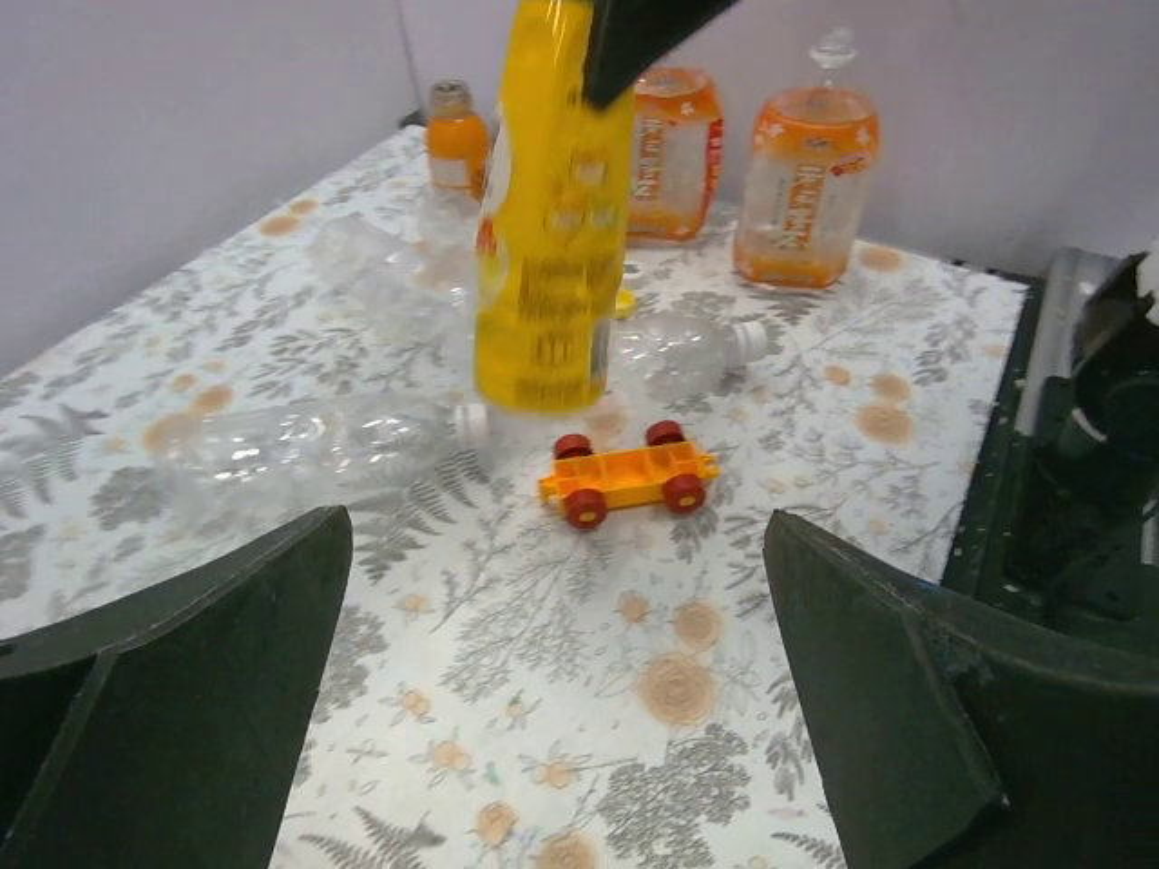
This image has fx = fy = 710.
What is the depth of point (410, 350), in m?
0.589
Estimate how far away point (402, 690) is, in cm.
39.3
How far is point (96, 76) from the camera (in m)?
0.589
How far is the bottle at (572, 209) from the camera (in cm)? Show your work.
Real size ~ 6.3 cm
Edge pixels: (483, 196), (627, 217)
Size in the image = sqrt((627 - 483)**2 + (217 - 196)**2) = 146 px
Depth = focal length * real size / size in the image = 710 * 6.3 / 146 = 30.6 cm
